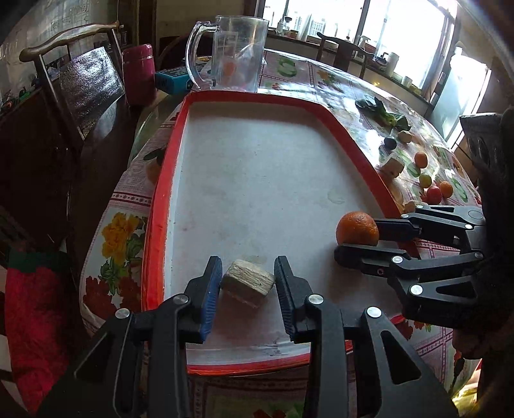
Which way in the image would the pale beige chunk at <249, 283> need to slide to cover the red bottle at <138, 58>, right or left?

left

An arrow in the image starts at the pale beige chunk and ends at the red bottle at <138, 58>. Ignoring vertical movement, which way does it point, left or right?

left

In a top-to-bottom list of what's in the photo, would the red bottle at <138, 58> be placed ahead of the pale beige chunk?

yes

